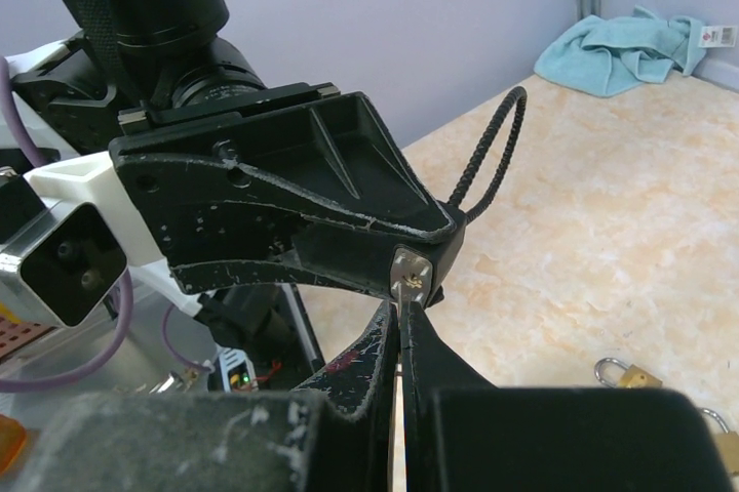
- If the hand keeps moving straight where it points, how far until the fingertips are level with the brass padlock at (736, 456)?
- 2.3 centimeters
- To get my fingers lined up with the brass padlock at (736, 456), which way and how far do I move sideways?
- Right: 27.3 centimeters
